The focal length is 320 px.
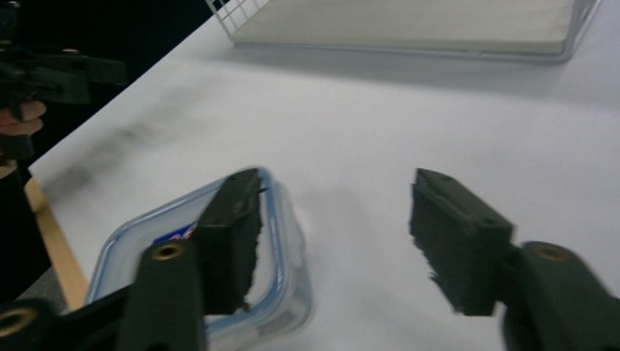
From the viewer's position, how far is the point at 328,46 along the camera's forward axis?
0.343m

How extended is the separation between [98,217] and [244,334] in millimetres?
265

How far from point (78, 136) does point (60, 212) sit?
0.164m

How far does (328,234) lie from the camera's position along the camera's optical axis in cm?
20.4

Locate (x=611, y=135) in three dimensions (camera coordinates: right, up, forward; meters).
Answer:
(0.165, 0.022, 0.172)

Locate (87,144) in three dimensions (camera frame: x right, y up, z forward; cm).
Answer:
(-31.3, 4.4, 44.4)

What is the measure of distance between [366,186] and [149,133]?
29.9 cm

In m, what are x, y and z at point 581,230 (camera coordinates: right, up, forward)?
(0.130, -0.026, 0.150)

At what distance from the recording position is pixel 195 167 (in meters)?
0.309

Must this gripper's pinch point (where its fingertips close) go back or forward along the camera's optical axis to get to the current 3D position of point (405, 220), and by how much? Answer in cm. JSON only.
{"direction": "forward", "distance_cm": 7.6}

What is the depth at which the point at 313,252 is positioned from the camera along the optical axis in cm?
20.0

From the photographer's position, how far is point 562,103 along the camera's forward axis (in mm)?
195

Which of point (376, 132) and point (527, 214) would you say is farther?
point (376, 132)

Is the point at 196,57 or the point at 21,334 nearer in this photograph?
the point at 21,334

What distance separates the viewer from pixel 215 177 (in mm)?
287

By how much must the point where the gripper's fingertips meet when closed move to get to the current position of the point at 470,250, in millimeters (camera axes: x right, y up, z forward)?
(27, -10, -42)

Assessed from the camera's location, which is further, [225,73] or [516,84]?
[225,73]

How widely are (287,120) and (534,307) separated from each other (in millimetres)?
258

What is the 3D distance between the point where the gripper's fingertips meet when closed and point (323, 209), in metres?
0.106

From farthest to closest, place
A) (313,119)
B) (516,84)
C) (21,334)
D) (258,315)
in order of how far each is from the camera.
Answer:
1. (313,119)
2. (516,84)
3. (258,315)
4. (21,334)

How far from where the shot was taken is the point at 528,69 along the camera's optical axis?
0.221 m

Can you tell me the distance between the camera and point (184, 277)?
6.1cm

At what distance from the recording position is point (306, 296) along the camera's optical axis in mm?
184

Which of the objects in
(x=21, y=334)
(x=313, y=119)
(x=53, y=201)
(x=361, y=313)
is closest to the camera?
(x=21, y=334)

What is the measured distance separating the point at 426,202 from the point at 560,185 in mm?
127

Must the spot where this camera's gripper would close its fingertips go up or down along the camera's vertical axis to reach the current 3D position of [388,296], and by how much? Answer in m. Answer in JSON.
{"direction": "down", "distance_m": 0.057}

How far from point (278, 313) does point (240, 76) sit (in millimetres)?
320
